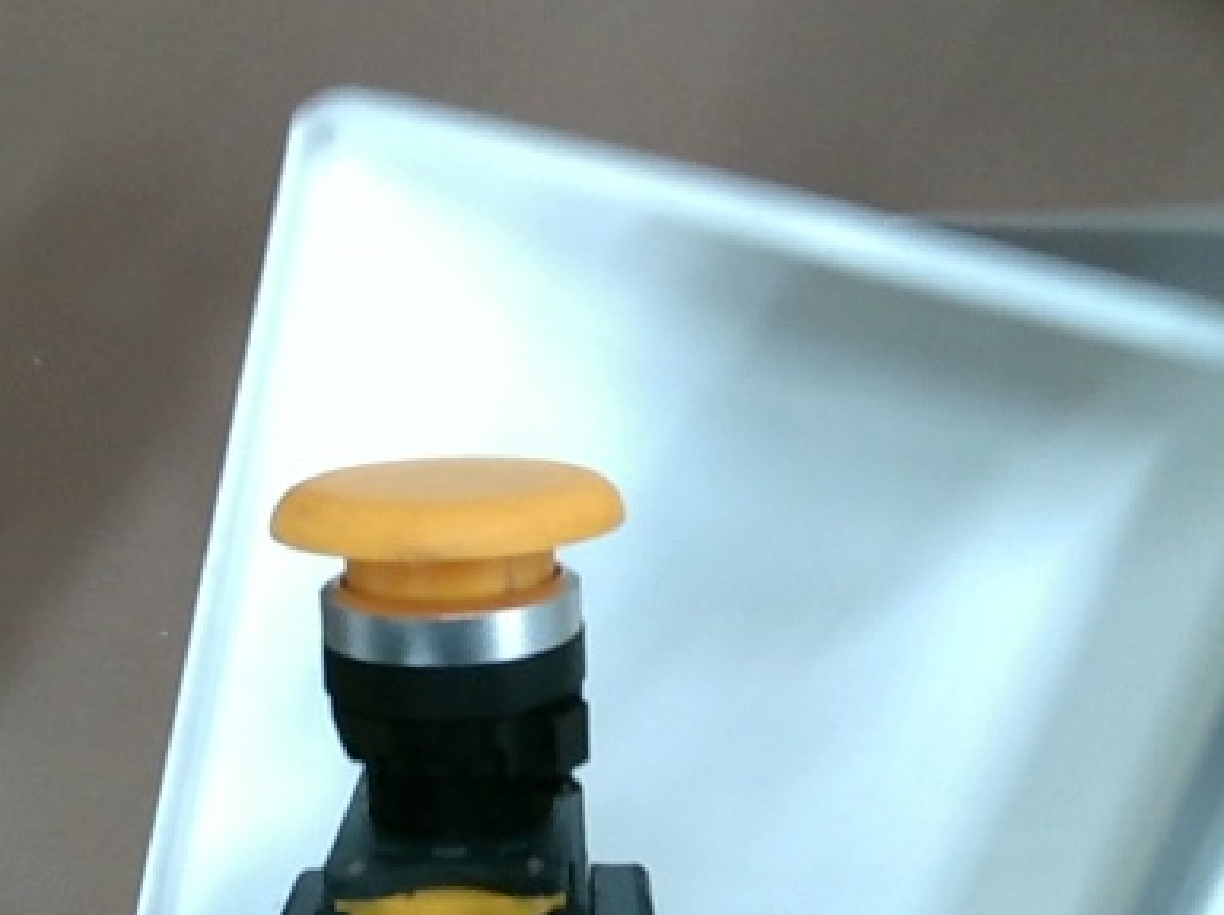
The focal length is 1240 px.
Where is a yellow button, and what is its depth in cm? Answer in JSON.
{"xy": [433, 535], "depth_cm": 12.6}
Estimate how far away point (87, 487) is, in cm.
44.5
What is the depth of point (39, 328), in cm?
43.1
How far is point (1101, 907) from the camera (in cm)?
20.6
